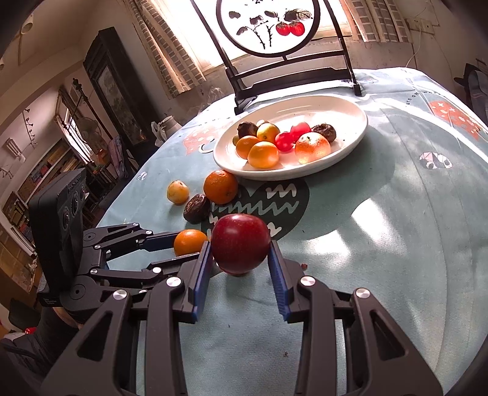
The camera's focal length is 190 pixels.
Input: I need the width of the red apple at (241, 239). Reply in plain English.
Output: About 0.036 m, judging by the image.
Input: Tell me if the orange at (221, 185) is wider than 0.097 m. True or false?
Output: false
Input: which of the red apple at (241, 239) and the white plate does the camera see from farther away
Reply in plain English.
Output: The white plate is farther.
